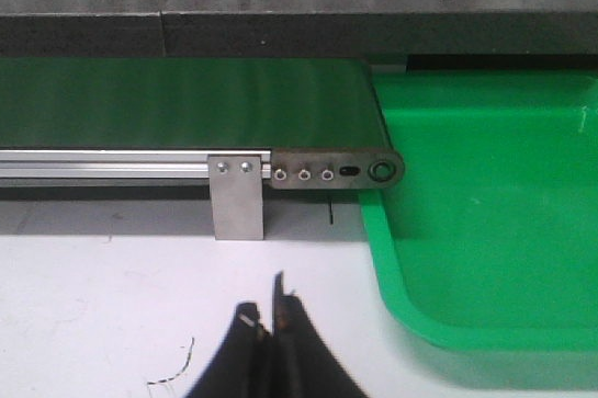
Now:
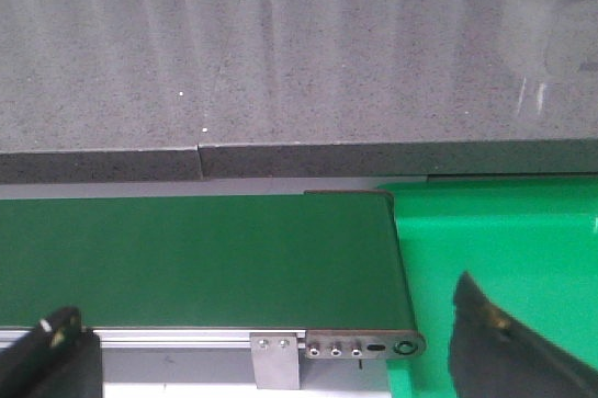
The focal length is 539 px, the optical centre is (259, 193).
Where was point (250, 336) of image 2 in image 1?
[208, 157]
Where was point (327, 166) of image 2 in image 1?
[301, 42]
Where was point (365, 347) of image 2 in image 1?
[338, 170]
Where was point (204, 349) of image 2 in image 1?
[155, 182]
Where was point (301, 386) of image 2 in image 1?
[265, 236]
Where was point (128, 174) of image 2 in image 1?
[84, 47]
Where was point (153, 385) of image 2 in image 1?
[95, 237]
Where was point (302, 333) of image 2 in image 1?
[267, 155]
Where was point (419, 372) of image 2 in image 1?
[397, 226]
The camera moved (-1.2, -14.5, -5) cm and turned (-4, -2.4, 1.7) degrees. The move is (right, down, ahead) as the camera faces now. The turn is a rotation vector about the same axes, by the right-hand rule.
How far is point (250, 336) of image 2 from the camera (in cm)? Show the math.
In image 1: (208, 157)
Lens distortion: small
With the camera's turn undone = (208, 157) rotated by (4, 2.4, -1.7) degrees = (229, 120)
Shift in y = 120 − 336 = -216 px
Pixels from centre = 120 − 193 = -73 px
Depth = (focal length × move down − pixels from centre × move ahead) ÷ shift = (539 × (-14.5) − (-73) × (-5)) ÷ (-216) = (-7815.5 − 365) ÷ (-216) = -8180.5 ÷ (-216) = 37.9 cm
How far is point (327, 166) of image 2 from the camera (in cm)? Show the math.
In image 1: (301, 42)
Lens distortion: small
With the camera's turn undone = (301, 42) rotated by (4, 2.4, -1.7) degrees = (320, -2)
Shift in y = -2 − 166 = -168 px
Pixels from centre = -2 − 193 = -195 px
Depth = (focal length × move down − pixels from centre × move ahead) ÷ shift = (539 × (-14.5) − (-195) × (-5)) ÷ (-168) = (-7815.5 − 975) ÷ (-168) = -8790.5 ÷ (-168) = 52.3 cm
